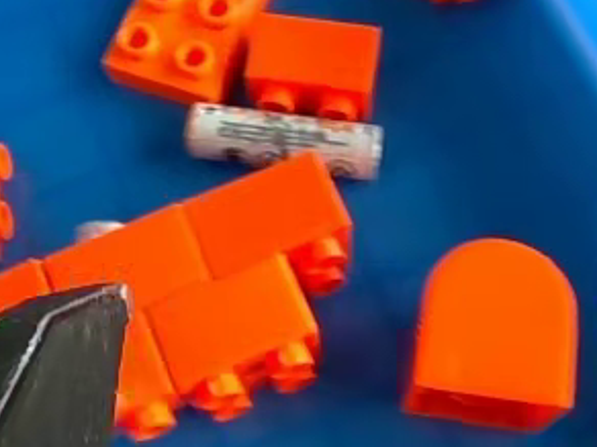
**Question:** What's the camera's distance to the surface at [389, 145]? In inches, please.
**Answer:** 8 in

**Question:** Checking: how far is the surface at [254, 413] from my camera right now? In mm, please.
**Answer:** 170 mm

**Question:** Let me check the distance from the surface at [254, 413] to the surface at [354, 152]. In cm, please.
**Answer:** 6 cm

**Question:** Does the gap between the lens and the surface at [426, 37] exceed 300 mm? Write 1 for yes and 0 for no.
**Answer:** 0

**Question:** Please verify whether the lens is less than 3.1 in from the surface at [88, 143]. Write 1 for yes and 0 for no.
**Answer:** 0

